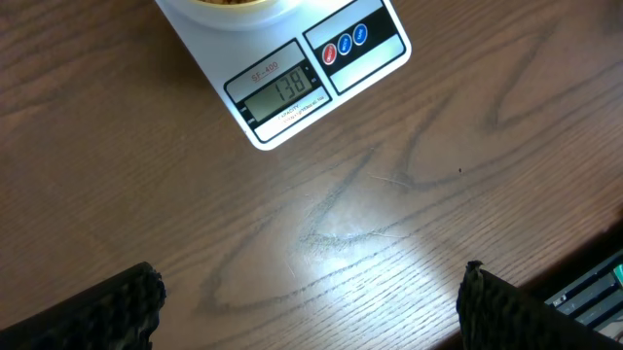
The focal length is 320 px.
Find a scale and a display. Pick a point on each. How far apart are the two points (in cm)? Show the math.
Scale: at (288, 68), depth ≈ 24.5 cm
Display: at (282, 91), depth ≈ 24.9 cm
Gap across the image ≈ 1.8 cm
Depth gap = 24.9 − 24.5 = 0.4 cm
Distance = √(gap across the image² + depth gap²) = √(1.8² + 0.4²) = 1.8 cm
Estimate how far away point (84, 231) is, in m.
0.27
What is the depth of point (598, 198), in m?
0.30
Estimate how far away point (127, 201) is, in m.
0.27
